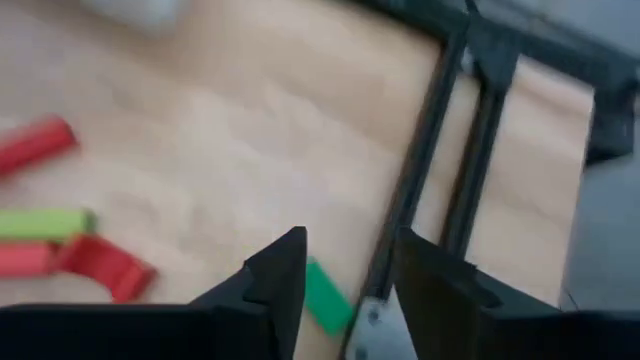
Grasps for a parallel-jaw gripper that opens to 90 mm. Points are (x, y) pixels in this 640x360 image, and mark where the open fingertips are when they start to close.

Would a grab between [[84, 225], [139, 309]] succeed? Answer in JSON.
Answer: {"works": false, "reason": "blocked"}

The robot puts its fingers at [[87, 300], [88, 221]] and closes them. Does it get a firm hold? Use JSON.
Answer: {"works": true}

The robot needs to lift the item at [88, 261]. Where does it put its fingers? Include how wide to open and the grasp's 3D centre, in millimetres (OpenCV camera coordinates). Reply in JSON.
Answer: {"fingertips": [[78, 297], [127, 226]], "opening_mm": 63, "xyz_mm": [-176, 63, 259]}

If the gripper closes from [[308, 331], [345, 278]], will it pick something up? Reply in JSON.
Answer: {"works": true}

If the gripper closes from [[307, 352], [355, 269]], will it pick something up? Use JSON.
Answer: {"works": true}

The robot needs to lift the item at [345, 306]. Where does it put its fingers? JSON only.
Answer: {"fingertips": [[298, 318], [345, 279]]}

